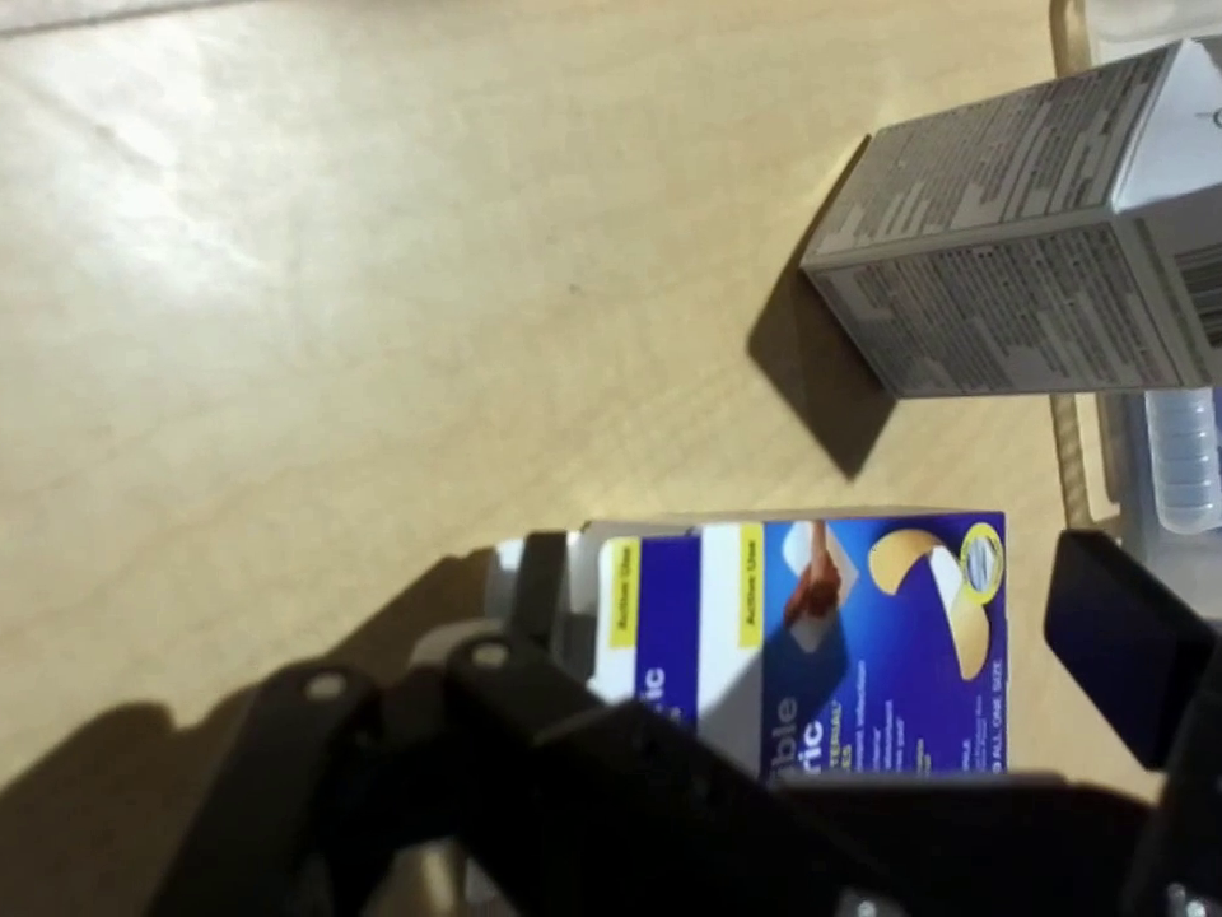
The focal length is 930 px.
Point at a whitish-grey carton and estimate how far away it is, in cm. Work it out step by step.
Pixel: (993, 254)
Opposite edges: (1111, 62), (1140, 388)
Apparent span = √((1140 - 1111)² + (388 - 62)²) = 327 px
Actual span ≈ 6.7 cm
Distance = focal length × actual span / apparent span = 930 × 6.7 / 327 = 19.1 cm
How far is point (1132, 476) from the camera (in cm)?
35.3
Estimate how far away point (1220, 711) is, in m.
0.10
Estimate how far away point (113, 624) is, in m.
0.13
